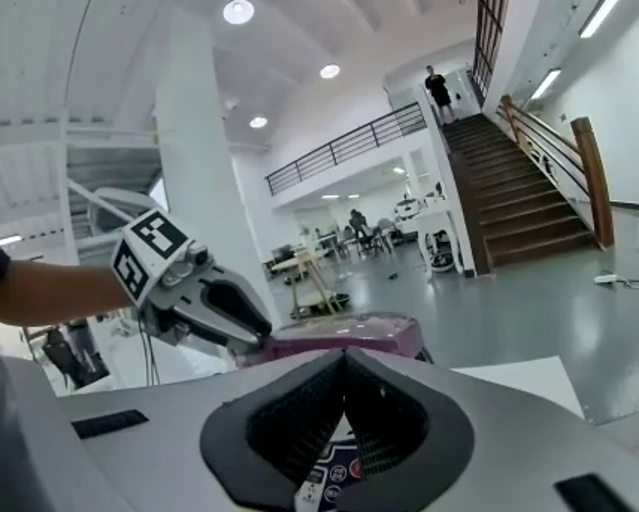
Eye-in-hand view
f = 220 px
**Question:** Give me the depth of pixel (524, 242).
Options: 1.91 metres | 8.15 metres | 3.94 metres
**Answer:** 1.91 metres

**Question:** what depth is pixel (276, 176) at
Options: 16.30 metres | 7.87 metres
**Answer:** 7.87 metres

**Question:** So how far away from us is pixel (305, 260) in this picture?
Options: 1.43 metres | 2.21 metres
**Answer:** 2.21 metres

**Question:** Measure pixel (276, 176) to pixel (179, 309), straight line.
Options: 8.31 metres | 3.98 metres
**Answer:** 8.31 metres

**Question:** Depth estimate for pixel (179, 309), please.
Options: 0.07 metres | 0.15 metres | 0.22 metres | 0.10 metres
**Answer:** 0.22 metres

**Question:** Depth of pixel (254, 342) from the viewer?
Options: 0.42 metres | 0.24 metres
**Answer:** 0.24 metres

